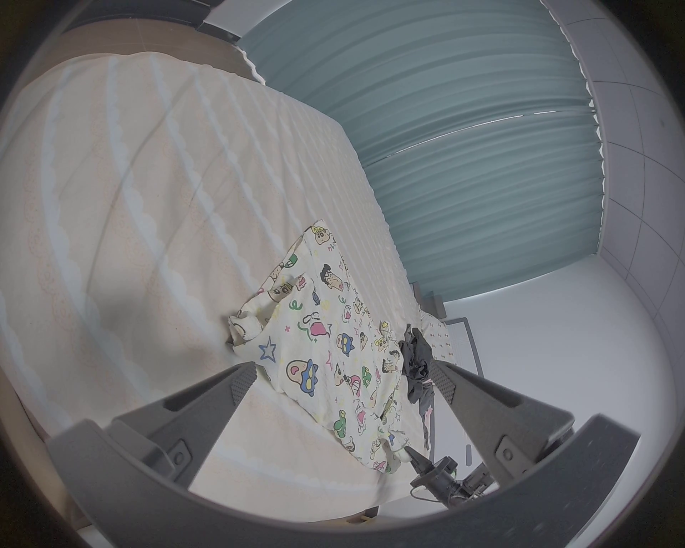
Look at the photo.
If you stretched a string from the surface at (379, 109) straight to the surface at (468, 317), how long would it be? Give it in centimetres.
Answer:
203.9 centimetres.
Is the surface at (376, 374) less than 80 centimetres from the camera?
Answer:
Yep.
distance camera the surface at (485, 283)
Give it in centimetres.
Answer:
169.7 centimetres.
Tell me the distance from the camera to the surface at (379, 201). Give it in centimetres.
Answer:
147.4 centimetres.
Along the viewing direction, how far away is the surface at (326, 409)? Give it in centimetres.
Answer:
22.3 centimetres.
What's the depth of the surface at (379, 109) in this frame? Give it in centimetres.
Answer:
105.4 centimetres.
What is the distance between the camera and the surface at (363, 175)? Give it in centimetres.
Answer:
109.2 centimetres.
